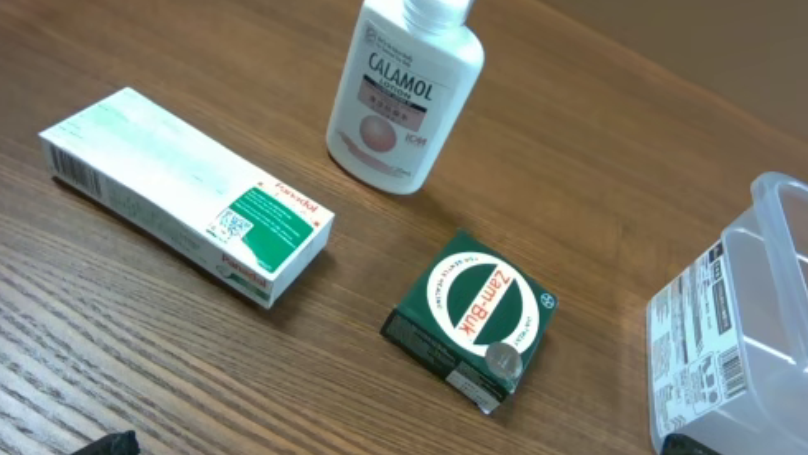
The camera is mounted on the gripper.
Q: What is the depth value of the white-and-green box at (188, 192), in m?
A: About 0.228 meters
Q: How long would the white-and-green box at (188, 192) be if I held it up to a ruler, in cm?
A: About 12.2 centimeters
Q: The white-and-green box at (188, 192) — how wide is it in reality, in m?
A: About 0.052 meters
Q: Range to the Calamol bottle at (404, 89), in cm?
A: About 25.4 centimeters
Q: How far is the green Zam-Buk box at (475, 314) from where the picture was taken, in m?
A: About 0.243 meters
